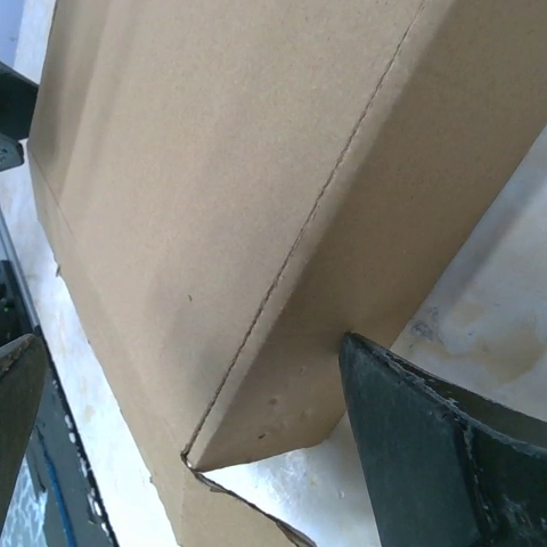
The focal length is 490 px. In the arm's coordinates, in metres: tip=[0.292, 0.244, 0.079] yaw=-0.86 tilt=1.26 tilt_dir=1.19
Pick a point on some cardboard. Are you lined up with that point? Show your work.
Cardboard: at (280, 143)
Where the gripper would land if it went straight down: (208, 344)
Error right in the image ~ 0.032 m
Error up in the image ~ 0.054 m
Image right, in the arm's axes = (cos(yaw), sin(yaw)) = (cos(-0.86), sin(-0.86)) = (0.652, -0.758)
Image up, in the arm's axes = (-sin(yaw), cos(yaw)) = (0.758, 0.652)
Move = error right * image right + error up * image up = 0.032 * (0.652, -0.758) + 0.054 * (0.758, 0.652) = (0.062, 0.011) m
Goal = tip + move = (0.292, 0.244) + (0.062, 0.011) = (0.354, 0.255) m
Length of the move = sqrt(0.062**2 + 0.011**2) = 0.063 m
Lined up (within 0.02 m)? 0.063 >= 0.02, so no
